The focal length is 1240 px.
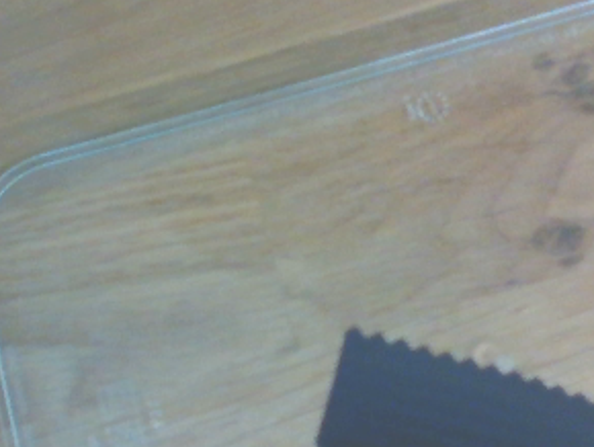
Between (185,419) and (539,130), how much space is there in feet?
0.356

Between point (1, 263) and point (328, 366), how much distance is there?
0.083m

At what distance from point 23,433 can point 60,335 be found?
25 millimetres

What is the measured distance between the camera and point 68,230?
0.299 metres

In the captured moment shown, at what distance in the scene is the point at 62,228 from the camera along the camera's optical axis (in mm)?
299

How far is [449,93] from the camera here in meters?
0.303

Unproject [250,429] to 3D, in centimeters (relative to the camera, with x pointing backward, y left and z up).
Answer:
(-29.0, 1.1, -4.9)

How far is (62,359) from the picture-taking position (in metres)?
0.294

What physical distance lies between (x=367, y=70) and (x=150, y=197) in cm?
6.1

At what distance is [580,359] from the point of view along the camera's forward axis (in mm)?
292

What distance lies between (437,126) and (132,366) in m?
0.093

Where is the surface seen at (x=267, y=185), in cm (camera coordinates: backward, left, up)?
(-30.0, 0.7, 0.9)

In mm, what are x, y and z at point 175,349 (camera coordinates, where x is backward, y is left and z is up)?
(-294, 29, -30)

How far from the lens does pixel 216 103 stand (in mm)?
304

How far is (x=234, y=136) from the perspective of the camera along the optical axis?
0.992 ft

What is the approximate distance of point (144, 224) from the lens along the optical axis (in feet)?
0.982

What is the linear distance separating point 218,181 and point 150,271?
2.7 centimetres

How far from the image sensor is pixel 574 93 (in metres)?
0.303
